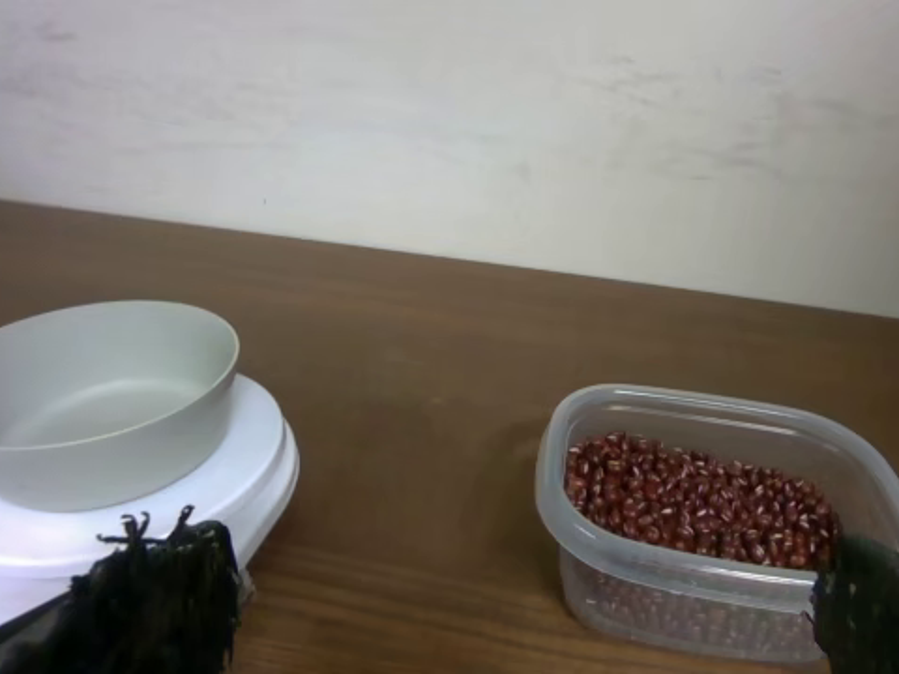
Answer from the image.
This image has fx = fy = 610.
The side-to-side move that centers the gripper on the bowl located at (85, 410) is 0.232 meters to the left.
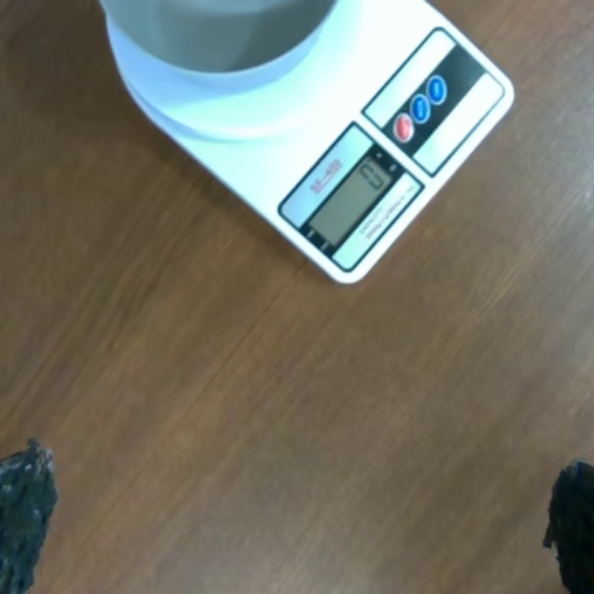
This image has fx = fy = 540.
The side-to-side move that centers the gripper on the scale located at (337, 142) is 0.015 meters to the right.
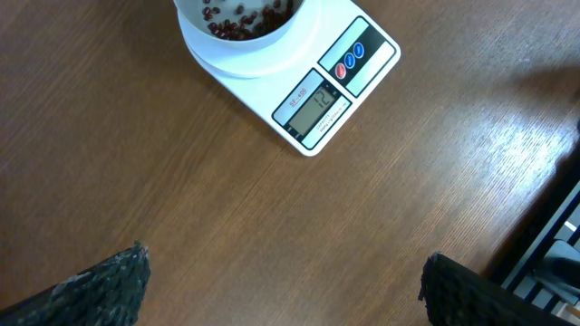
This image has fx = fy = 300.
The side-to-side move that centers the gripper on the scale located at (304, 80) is 0.015 meters to the right.
